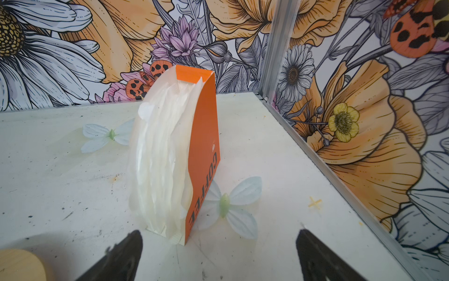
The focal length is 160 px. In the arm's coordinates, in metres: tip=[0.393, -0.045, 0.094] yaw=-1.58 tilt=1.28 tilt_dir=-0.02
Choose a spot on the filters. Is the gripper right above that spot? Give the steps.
Filters: at (160, 156)
Where the gripper would land: (215, 273)
Gap right in the picture ≈ -0.054 m
Gap up in the picture ≈ 0.067 m
Picture right, in the arm's axes = (cos(yaw), sin(yaw)) = (cos(-1.58), sin(-1.58)) = (-0.009, -1.000)
Picture up, in the arm's axes = (-sin(yaw), cos(yaw)) = (1.000, -0.009)
Move = gap right · picture right + gap up · picture up = -0.054 · (-0.009, -1.000) + 0.067 · (1.000, -0.009) = (0.067, 0.053) m
New position = tip + move = (0.393, -0.045) + (0.067, 0.053) = (0.460, 0.008) m
Distance to move = √(0.067² + 0.053²) = 0.085 m
Lined up (within 0.02 m)? 0.085 ≥ 0.02, so no
